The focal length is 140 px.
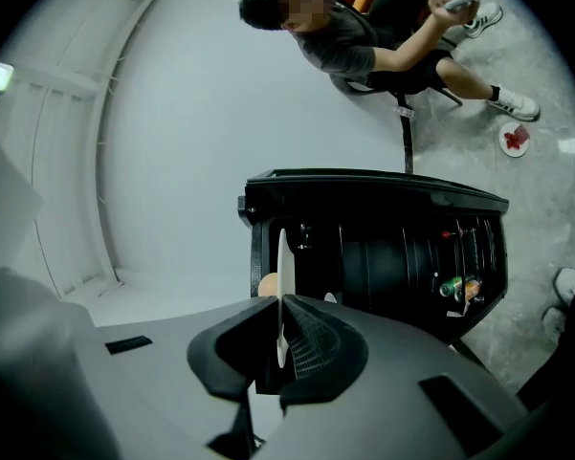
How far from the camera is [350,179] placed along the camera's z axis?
0.212 metres

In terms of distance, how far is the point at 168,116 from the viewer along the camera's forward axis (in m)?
0.670

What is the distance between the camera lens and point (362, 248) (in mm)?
534

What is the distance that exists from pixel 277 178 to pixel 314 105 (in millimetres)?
861

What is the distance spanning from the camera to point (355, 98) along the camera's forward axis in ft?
2.256

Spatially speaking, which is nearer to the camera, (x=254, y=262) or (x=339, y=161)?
(x=254, y=262)

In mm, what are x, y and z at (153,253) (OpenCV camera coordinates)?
(-1118, 208, 942)

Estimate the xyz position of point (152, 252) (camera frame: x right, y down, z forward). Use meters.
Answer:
(-1.128, 0.200, 0.940)

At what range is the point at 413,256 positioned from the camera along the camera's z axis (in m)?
0.523

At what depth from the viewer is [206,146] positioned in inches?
29.81

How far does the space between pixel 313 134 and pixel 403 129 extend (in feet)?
2.253

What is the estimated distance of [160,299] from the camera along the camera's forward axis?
878 millimetres

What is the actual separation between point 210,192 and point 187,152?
324 mm

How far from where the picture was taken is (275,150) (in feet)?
2.559

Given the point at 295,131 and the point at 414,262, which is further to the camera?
the point at 295,131

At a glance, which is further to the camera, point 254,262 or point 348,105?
point 348,105

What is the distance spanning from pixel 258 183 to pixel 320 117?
84.1 cm

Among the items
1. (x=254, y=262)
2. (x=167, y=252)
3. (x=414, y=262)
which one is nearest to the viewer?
(x=254, y=262)

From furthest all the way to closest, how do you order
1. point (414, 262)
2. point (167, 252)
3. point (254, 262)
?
point (167, 252)
point (414, 262)
point (254, 262)

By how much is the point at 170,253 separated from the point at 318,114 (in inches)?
56.43

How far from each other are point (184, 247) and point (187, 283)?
1.046 feet

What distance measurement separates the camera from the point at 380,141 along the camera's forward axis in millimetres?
763

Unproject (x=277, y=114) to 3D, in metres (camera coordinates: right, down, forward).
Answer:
(-0.056, -0.692, 0.720)
